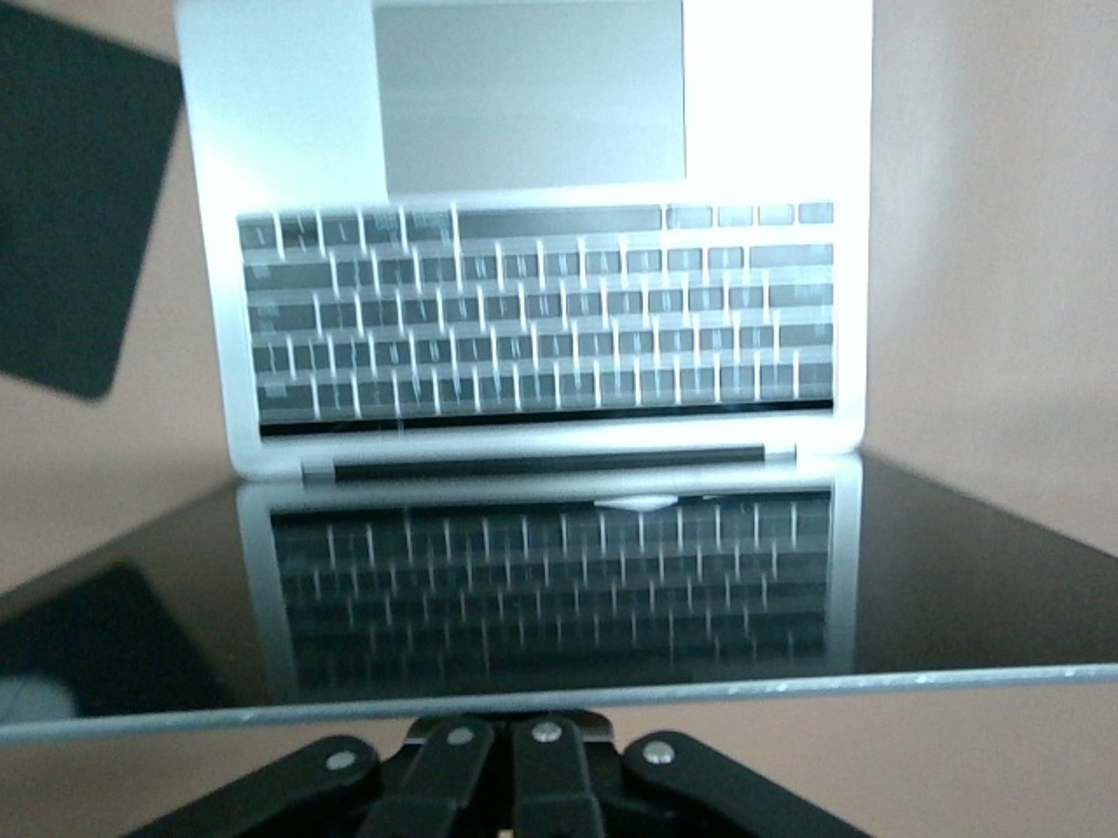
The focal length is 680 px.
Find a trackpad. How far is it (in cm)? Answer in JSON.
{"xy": [502, 95], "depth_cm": 29.6}
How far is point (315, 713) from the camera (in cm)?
15.7
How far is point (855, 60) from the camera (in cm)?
29.7
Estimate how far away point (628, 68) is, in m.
0.296
